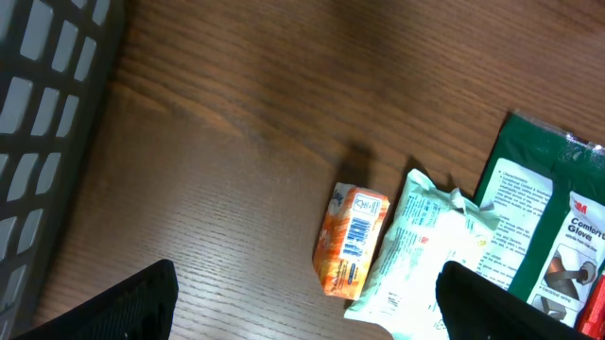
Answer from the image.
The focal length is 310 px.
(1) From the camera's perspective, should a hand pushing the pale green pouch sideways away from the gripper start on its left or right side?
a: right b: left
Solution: b: left
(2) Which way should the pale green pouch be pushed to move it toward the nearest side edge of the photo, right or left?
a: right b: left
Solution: a: right
